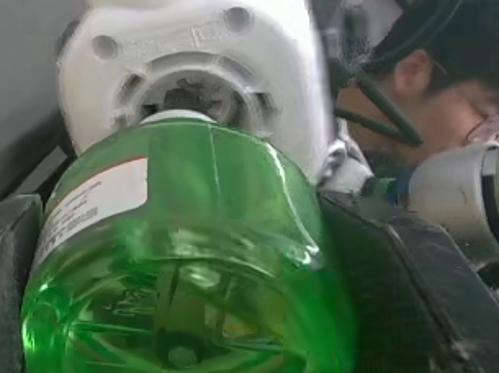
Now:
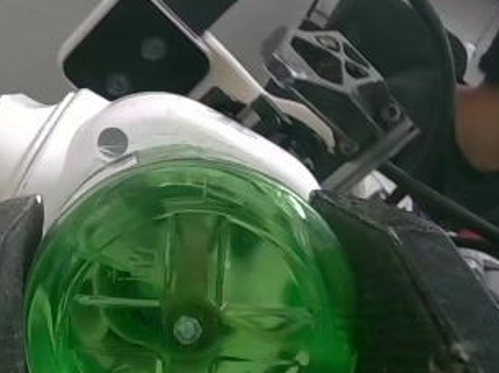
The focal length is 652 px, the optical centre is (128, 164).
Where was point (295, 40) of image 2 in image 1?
moved
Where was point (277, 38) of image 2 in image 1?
moved
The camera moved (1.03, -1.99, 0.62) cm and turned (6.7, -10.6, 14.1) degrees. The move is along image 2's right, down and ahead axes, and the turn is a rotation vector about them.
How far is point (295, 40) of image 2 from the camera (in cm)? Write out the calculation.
In image 1: it moved, so can't triangulate
Depth ≈ 21.4 cm
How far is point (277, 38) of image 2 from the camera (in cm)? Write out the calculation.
In image 1: it moved, so can't triangulate
Depth ≈ 22.0 cm
